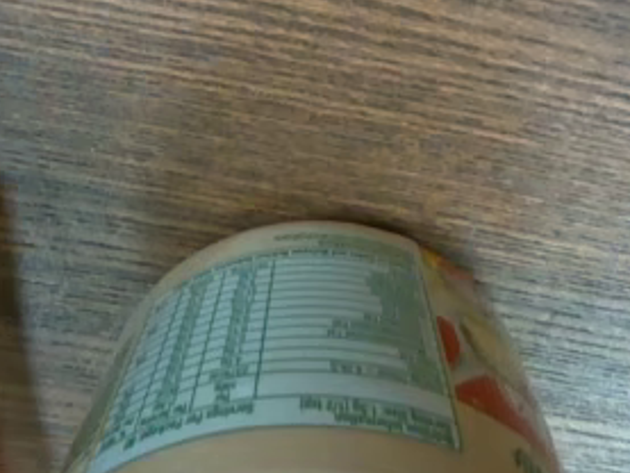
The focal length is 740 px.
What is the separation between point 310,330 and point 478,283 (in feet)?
0.152

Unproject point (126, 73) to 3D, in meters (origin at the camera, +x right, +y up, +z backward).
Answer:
(-0.027, 0.023, -0.105)

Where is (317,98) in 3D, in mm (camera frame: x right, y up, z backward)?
(0, 20, -107)

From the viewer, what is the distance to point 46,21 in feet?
0.336

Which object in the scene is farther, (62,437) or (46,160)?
(62,437)

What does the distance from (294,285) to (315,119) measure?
0.028 m

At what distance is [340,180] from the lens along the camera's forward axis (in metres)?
0.112

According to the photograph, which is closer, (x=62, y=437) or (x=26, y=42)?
(x=26, y=42)

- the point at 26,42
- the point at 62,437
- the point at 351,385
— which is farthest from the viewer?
the point at 62,437

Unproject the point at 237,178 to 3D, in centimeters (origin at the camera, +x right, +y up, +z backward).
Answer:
(-1.2, 0.9, -11.2)

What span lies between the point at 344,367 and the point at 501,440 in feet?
0.057

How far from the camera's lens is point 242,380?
7.5 cm

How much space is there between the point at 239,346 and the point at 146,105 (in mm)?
44

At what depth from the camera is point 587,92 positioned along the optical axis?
0.105 m

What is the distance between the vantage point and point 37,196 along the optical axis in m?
0.114

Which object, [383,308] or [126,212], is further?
[126,212]

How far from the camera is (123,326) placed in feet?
0.409

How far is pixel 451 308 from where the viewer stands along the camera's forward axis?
97mm

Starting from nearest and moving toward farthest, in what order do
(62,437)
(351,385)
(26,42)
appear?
(351,385)
(26,42)
(62,437)

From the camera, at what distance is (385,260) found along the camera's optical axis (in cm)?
10.1

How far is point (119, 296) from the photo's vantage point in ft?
0.400

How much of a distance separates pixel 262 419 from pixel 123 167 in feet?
0.184

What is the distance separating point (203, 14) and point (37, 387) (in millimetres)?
73
